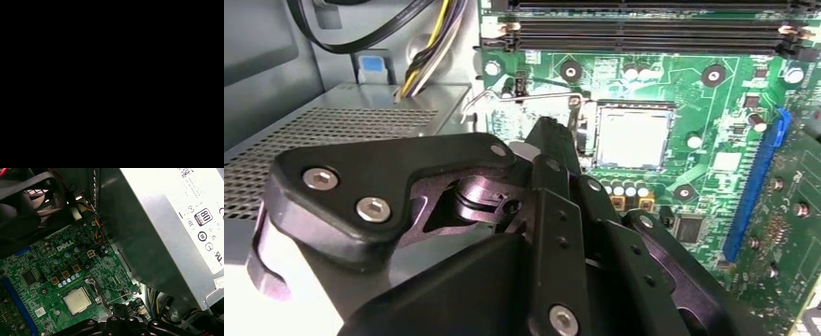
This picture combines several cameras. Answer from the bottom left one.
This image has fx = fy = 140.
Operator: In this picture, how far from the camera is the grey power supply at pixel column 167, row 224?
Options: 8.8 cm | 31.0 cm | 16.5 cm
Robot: 8.8 cm
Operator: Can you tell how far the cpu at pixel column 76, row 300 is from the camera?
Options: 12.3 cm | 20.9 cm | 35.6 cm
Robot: 20.9 cm
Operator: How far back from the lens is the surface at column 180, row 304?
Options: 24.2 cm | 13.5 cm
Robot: 24.2 cm
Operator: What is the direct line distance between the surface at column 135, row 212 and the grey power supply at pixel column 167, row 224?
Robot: 2.5 cm
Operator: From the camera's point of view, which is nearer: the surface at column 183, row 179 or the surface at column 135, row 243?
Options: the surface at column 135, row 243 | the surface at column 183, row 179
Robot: the surface at column 183, row 179
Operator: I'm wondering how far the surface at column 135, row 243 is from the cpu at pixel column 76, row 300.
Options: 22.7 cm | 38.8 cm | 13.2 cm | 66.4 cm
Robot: 13.2 cm
